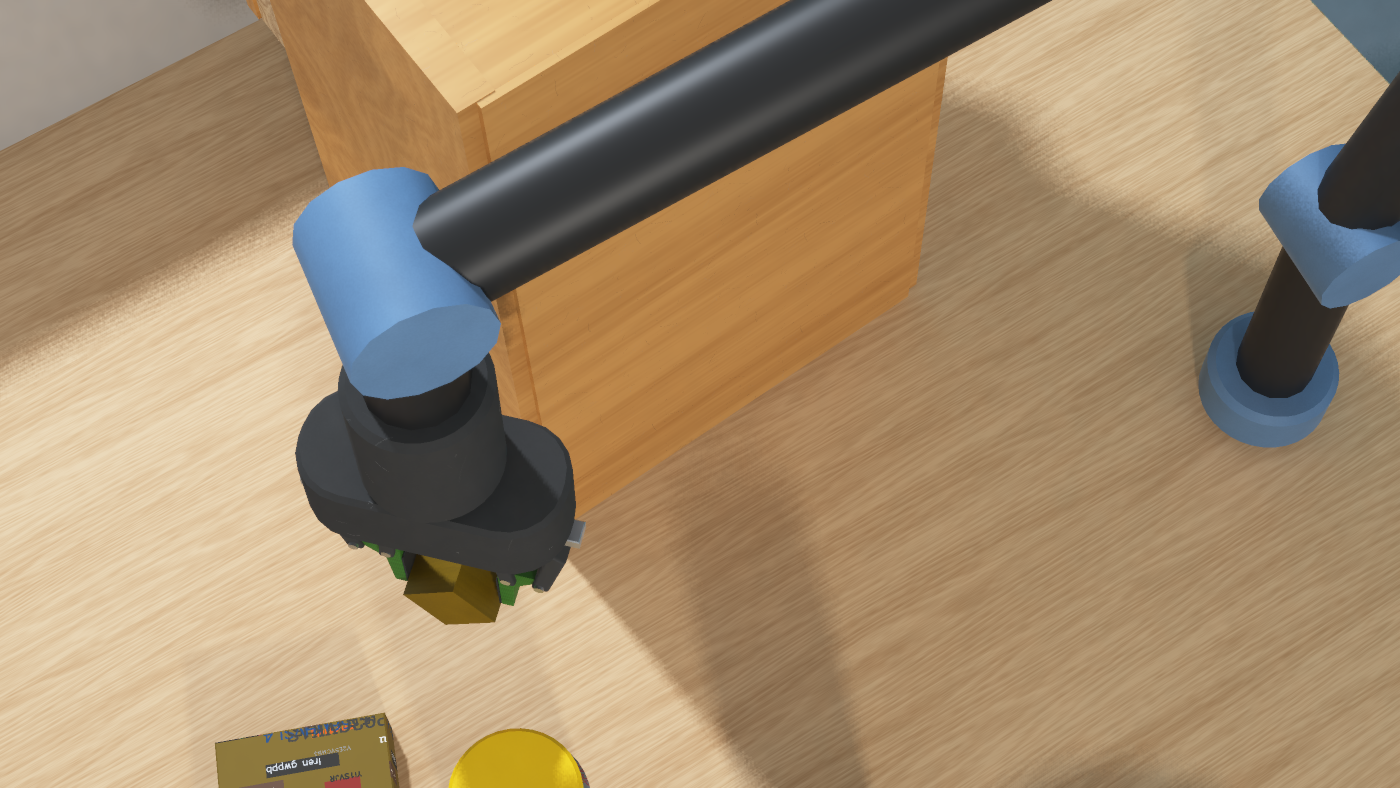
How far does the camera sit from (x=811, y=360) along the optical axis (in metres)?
1.264

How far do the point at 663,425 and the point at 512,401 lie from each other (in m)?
0.137

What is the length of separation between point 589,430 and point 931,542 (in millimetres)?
207

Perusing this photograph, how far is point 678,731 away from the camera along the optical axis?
1.169m

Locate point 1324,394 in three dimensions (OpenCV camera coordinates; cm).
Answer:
(34.2, 0.0, 121.1)

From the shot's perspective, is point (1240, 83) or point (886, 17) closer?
point (886, 17)

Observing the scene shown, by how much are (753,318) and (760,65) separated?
1.425 feet

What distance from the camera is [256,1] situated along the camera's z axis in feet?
4.006

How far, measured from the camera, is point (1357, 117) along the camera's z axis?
1332 mm

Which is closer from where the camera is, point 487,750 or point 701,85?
point 701,85

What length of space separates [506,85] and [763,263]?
29.2 centimetres

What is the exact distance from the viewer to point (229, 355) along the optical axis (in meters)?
1.274

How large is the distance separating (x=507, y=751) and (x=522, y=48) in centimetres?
34.0

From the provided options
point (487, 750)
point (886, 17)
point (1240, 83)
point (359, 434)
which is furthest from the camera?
point (1240, 83)

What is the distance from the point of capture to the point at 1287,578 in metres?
1.200

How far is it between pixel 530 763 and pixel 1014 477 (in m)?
0.352

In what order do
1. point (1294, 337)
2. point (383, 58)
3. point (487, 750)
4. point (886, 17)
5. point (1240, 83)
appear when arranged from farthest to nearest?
point (1240, 83)
point (1294, 337)
point (487, 750)
point (383, 58)
point (886, 17)

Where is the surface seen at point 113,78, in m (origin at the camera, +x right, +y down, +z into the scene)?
(-0.357, -0.192, 1.346)

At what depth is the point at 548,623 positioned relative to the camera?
119.7cm

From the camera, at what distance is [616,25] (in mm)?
868

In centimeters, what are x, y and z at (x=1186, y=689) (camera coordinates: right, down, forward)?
(25.8, 15.7, 117.4)

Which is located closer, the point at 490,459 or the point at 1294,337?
the point at 490,459

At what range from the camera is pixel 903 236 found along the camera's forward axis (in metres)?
1.210
